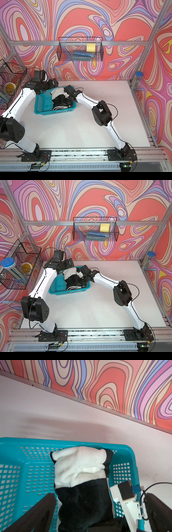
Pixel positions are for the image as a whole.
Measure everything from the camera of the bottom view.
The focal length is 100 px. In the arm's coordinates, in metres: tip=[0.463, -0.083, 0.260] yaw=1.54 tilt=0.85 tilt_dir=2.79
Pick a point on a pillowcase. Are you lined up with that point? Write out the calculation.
Pillowcase: pixel (80, 470)
Where the gripper would land, going straight down: (76, 487)
Gap right in the picture ≈ 0.005 m
Gap up in the picture ≈ 0.039 m
Picture right, in the arm's axes = (cos(yaw), sin(yaw)) = (cos(1.54), sin(1.54)) = (0.031, 1.000)
Picture up, in the arm's axes = (-sin(yaw), cos(yaw)) = (-1.000, 0.031)
Move = gap right · picture right + gap up · picture up = 0.005 · (0.031, 1.000) + 0.039 · (-1.000, 0.031) = (-0.039, 0.006) m
New position = tip + move = (0.463, -0.083) + (-0.039, 0.006) = (0.424, -0.077) m
Length of the move = √((-0.039)² + 0.006²) = 0.039 m
Lined up (within 0.02 m)? 0.039 ≥ 0.02, so no
